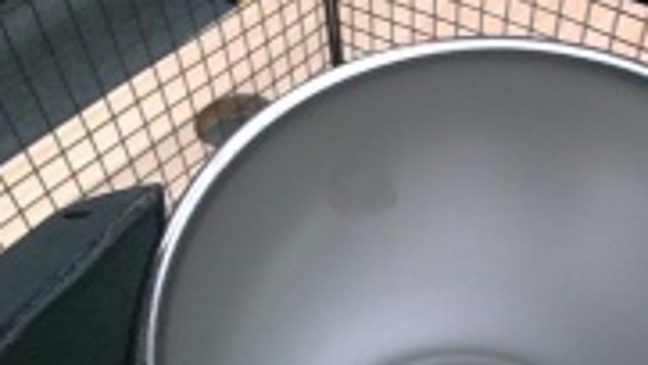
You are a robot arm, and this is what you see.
Going by depth from the camera, is the point at (499, 237) the nearer one relative to the point at (16, 216)? Return JSON. Answer: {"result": true}
The point at (356, 1) or the point at (123, 12), which one's closer? Return JSON. Answer: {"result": "point at (356, 1)"}
Between the point at (460, 356) and the point at (55, 44), which is further from where the shot was taken? Return JSON. Answer: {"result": "point at (55, 44)"}
Could you tell me how far apart the point at (123, 12) and the point at (152, 141) really are, in millimeters? Return JSON. Answer: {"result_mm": 1306}
Checking: how far is the point at (152, 141) from my camera right now, in millimeters? Return JSON. Answer: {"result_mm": 464}
Length of the straight line joining the point at (16, 216) and the point at (460, 356), in millimeters? Return JSON. Answer: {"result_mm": 365}
